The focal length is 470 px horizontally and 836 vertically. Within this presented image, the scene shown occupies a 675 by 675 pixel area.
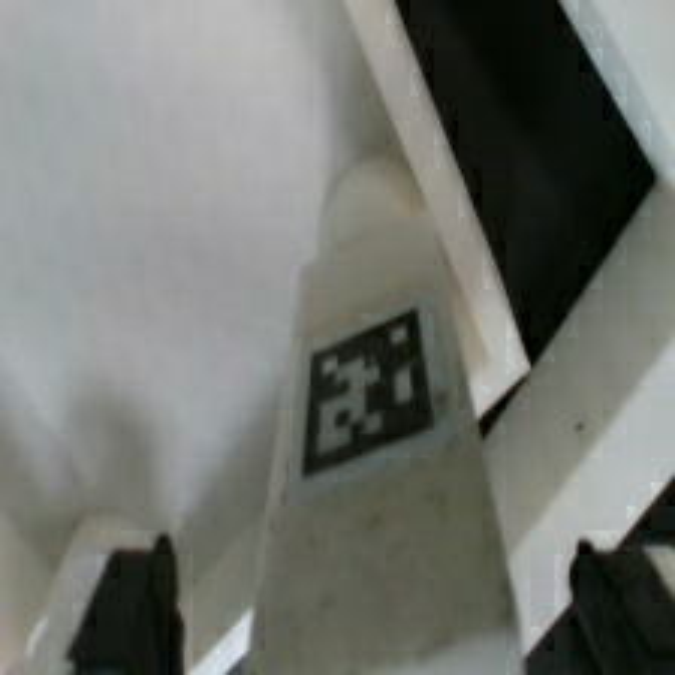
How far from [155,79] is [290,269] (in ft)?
0.138

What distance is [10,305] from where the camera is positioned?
0.134 m

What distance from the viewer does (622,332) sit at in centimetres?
11.9

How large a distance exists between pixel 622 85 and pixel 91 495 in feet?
0.517

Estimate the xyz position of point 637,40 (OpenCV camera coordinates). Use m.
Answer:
(0.055, -0.031, 0.089)

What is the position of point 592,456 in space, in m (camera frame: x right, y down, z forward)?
(0.062, 0.017, 0.119)

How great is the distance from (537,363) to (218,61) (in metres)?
0.097

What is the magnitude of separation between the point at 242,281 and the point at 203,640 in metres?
0.075

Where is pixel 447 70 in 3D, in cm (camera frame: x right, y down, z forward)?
(2.5, -3.5, 11.4)

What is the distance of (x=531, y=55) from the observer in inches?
4.43

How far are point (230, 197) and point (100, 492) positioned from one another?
0.241 ft

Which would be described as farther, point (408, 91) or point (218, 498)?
point (218, 498)

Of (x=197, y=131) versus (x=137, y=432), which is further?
(x=137, y=432)

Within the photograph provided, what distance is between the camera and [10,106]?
0.118 meters

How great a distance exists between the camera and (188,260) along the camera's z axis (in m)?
0.129

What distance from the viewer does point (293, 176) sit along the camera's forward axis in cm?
12.2

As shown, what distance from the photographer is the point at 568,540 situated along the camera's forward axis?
0.412 feet

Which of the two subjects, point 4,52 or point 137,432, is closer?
point 4,52

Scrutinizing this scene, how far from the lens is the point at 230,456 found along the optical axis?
0.147 meters

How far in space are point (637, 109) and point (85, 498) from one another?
0.162 m

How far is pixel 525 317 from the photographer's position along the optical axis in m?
0.132
